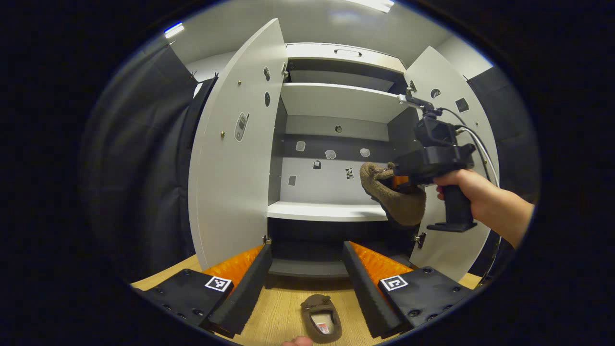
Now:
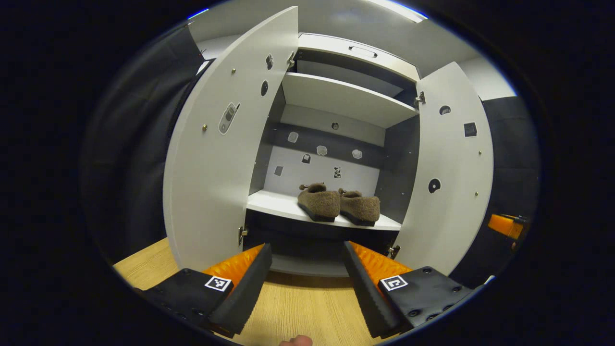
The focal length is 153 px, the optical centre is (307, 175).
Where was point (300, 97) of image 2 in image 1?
[299, 107]
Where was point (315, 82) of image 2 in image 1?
[311, 89]
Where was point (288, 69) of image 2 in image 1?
[284, 80]
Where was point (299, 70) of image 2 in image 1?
[294, 80]
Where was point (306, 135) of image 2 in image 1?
[313, 142]
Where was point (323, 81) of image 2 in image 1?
[319, 88]
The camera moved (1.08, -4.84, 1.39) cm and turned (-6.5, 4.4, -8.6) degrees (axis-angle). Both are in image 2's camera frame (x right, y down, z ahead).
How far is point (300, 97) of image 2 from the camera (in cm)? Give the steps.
Same point in image 1: (299, 107)
Lens distortion: too large to triangulate
Estimated depth ≈ 54.1 cm
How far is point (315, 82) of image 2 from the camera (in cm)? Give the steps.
Same point in image 1: (311, 89)
Lens distortion: too large to triangulate
Estimated depth ≈ 40.5 cm
